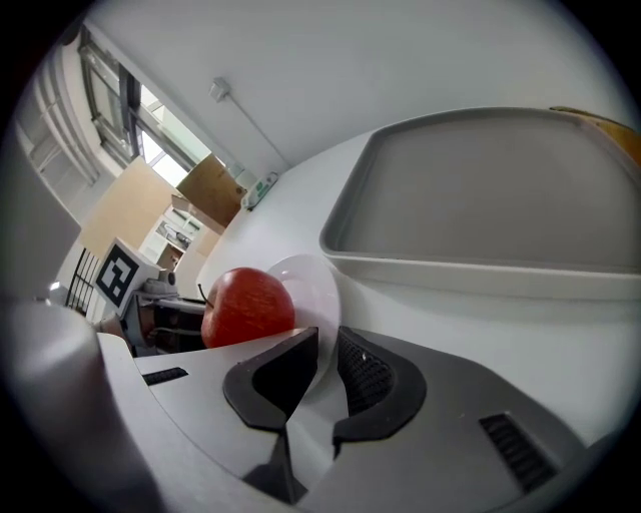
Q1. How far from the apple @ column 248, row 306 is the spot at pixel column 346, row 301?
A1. Close to 8 centimetres.

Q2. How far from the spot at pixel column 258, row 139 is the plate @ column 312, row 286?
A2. Close to 78 centimetres.

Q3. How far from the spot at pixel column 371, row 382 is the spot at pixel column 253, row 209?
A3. Close to 60 centimetres.

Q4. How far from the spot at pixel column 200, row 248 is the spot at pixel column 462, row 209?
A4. Close to 180 centimetres.

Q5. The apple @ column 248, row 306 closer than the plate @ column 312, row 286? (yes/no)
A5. yes

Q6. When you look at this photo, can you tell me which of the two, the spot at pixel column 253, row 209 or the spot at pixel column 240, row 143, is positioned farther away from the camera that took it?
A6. It's the spot at pixel column 240, row 143.

